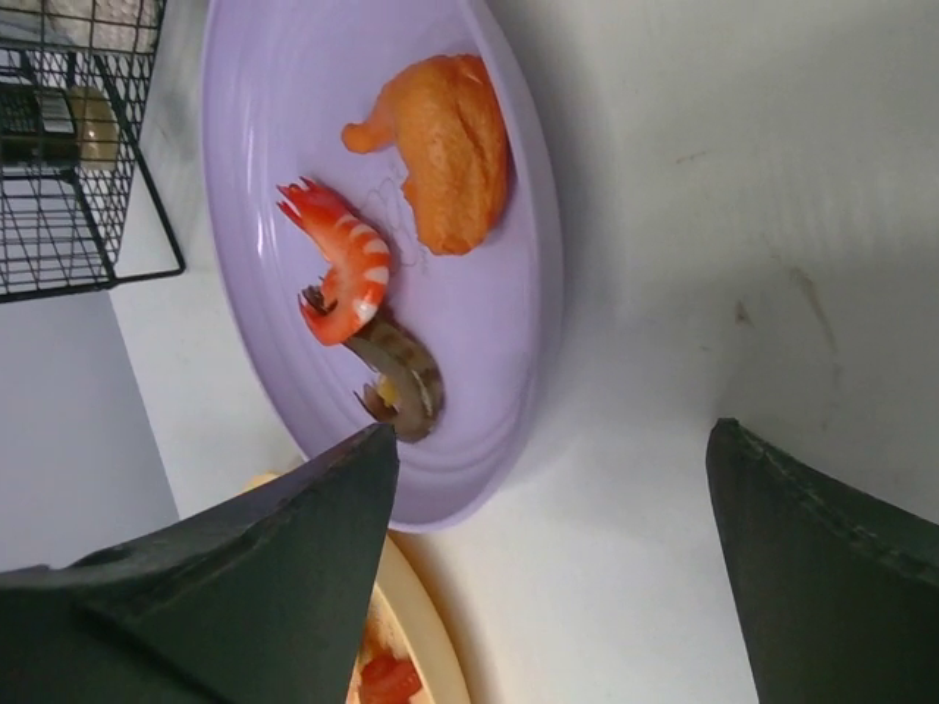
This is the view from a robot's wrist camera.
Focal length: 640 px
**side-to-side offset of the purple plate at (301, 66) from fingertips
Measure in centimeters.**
9 to the left

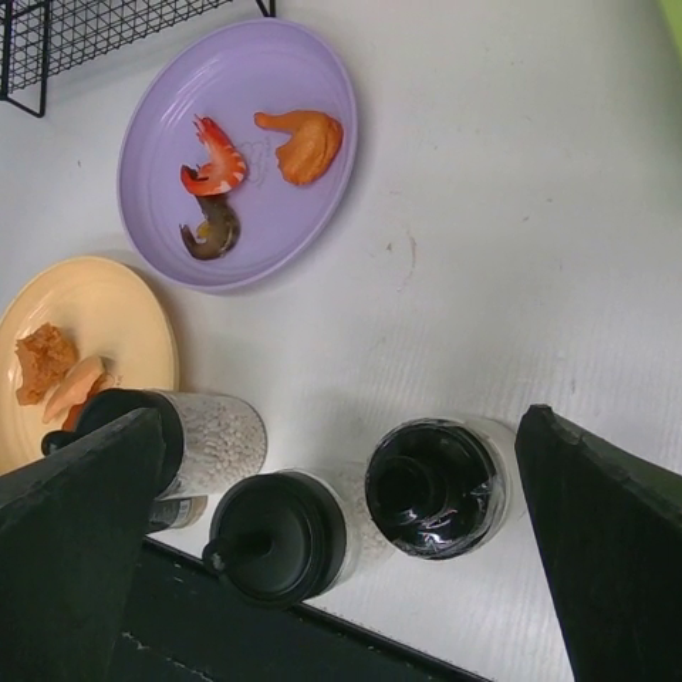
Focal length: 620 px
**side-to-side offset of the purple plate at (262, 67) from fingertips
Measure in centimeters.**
6 to the left

